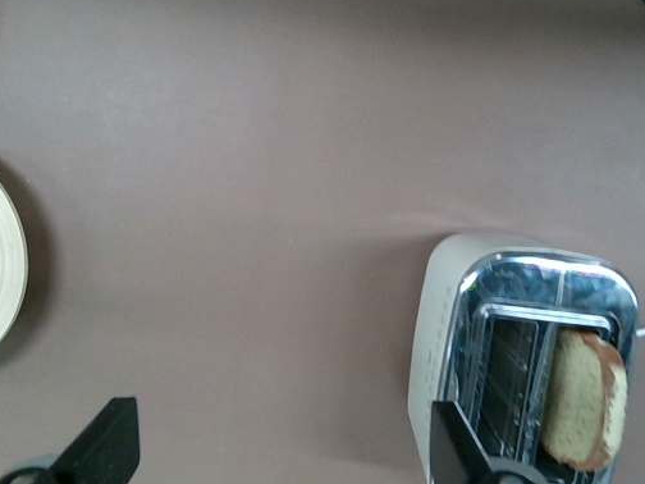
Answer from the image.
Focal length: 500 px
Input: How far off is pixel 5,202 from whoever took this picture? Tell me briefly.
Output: The camera sees pixel 5,202 at a depth of 56 cm.
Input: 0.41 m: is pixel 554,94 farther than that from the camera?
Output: yes
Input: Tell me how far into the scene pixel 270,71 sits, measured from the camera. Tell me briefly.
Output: Along the camera's viewing axis, pixel 270,71 is 57 cm out.
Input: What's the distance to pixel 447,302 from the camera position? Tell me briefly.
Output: Pixel 447,302 has a depth from the camera of 44 cm.
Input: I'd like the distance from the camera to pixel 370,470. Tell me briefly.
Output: The depth of pixel 370,470 is 62 cm.
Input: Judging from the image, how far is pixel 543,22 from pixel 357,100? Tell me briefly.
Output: The distance from pixel 543,22 to pixel 357,100 is 23 cm.
